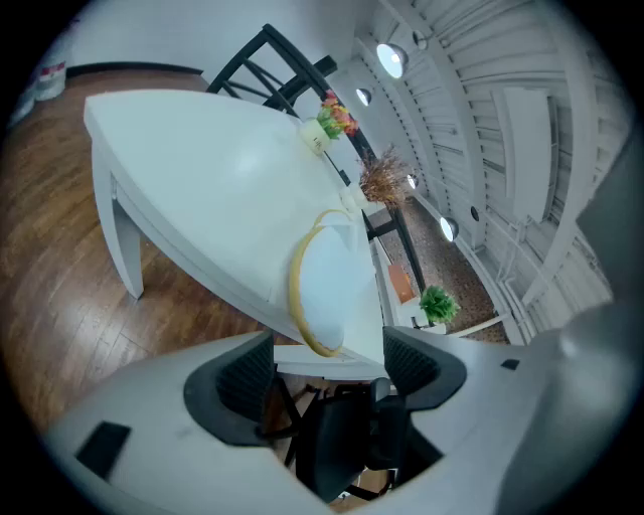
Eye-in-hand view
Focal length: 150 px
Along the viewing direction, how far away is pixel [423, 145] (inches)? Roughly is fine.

About 139 in from the camera.

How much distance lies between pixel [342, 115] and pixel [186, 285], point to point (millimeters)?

They're about 1030 mm apart.

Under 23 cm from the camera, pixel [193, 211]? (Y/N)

Y

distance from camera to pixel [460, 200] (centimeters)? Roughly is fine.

I'd estimate 353 cm.

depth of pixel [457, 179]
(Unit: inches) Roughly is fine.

Somewhere near 125 in.

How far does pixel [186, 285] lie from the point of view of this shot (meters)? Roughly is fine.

Roughly 0.63 m from the viewpoint.

